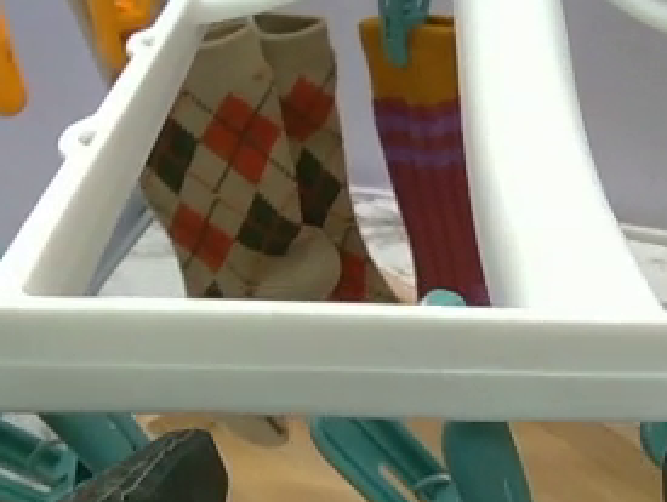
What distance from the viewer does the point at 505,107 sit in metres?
0.171

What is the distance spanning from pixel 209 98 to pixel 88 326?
332 millimetres

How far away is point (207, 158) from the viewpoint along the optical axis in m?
0.467

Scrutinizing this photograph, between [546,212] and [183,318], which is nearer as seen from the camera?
[183,318]

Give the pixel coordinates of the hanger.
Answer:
[175,338]

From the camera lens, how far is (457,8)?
20.9 cm

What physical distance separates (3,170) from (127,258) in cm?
13.8

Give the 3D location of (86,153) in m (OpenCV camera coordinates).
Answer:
(-0.044, -0.017, 0.181)

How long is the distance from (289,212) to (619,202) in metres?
0.449

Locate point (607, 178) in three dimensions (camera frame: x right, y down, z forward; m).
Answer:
(0.245, -0.066, 0.835)

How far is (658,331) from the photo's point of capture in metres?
0.120

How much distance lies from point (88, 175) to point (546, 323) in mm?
91

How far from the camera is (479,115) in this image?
173 millimetres

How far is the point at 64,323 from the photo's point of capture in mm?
122

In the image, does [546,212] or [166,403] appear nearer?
[166,403]

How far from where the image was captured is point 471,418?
125 mm

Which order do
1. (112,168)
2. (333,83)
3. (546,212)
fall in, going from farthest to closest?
(333,83), (112,168), (546,212)

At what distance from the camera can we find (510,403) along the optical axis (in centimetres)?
12.3
